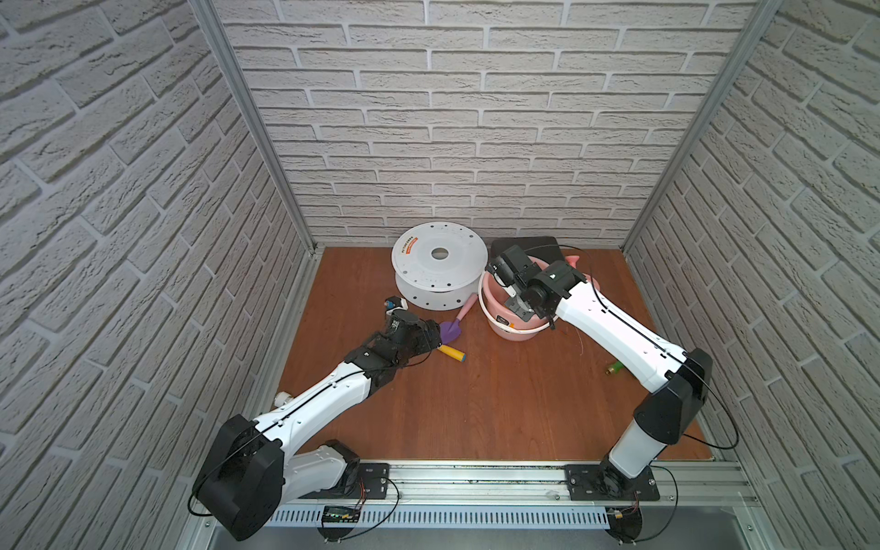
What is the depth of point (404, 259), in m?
1.060
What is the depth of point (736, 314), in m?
0.785
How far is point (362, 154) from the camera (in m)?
0.985
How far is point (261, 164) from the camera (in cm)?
95.7
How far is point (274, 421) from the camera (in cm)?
44.9
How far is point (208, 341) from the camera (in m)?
0.747
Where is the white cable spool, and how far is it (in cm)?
(437, 266), 104.6 cm
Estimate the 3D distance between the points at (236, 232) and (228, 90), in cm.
34.2
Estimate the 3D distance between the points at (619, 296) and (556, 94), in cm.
65.7
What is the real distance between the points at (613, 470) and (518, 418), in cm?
24.6
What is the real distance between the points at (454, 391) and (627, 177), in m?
0.842
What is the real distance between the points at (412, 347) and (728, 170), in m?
0.874
